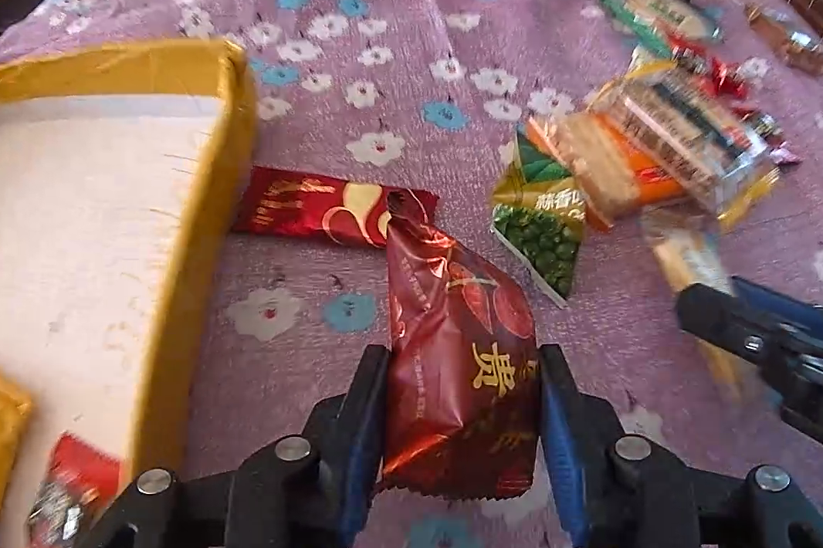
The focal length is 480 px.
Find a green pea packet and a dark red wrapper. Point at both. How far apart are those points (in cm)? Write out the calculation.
Green pea packet: pixel (538, 201), depth ≈ 17.9 cm
Dark red wrapper: pixel (293, 204), depth ≈ 19.0 cm
Gap in the image plane ≈ 9.9 cm
Depth gap = 19.0 - 17.9 = 1.1 cm
Total distance = √(gap in the image plane² + depth gap²) = √(9.9² + 1.1²) = 10.0 cm
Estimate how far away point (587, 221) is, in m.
0.216
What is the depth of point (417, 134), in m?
0.235
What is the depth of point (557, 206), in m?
0.176
